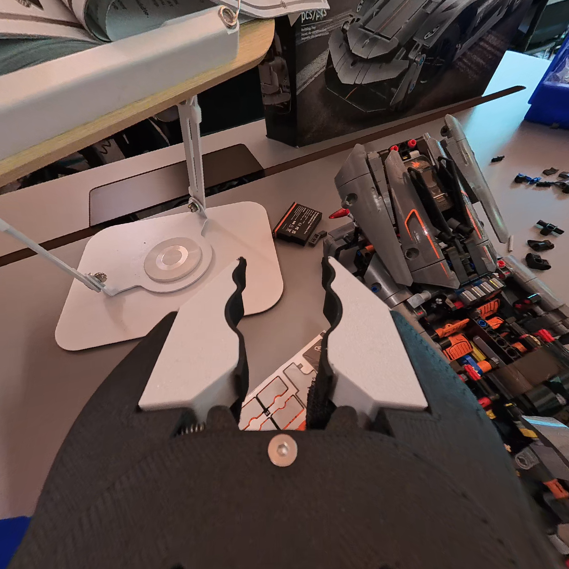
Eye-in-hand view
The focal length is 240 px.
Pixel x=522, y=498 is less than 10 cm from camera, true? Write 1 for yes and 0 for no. 1
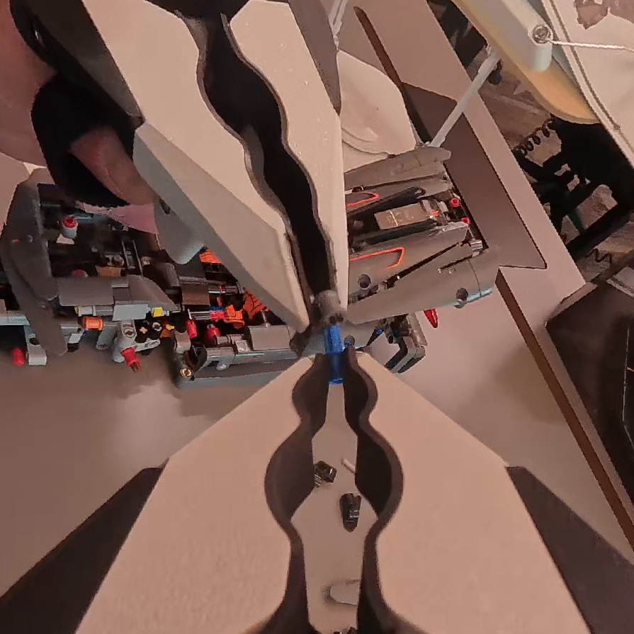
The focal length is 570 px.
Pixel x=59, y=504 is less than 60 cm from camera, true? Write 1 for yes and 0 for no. 1
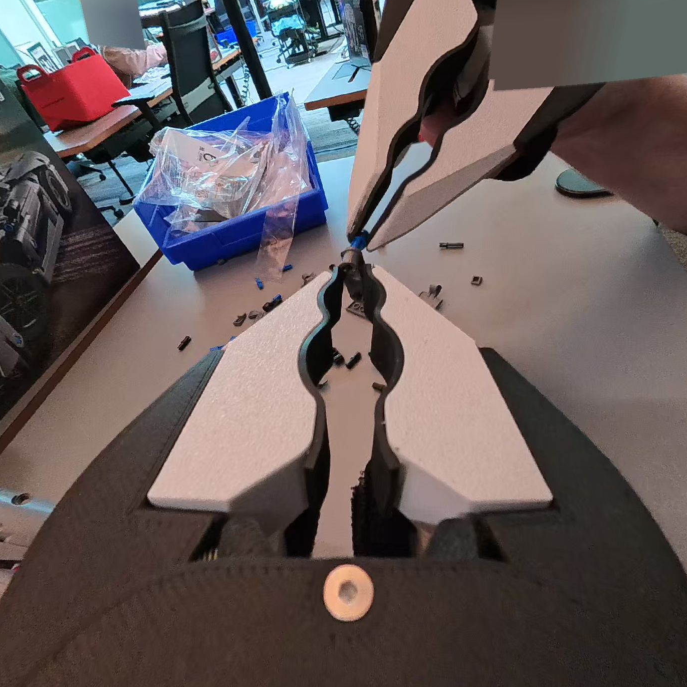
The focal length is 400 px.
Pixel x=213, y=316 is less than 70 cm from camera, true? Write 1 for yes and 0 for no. 1
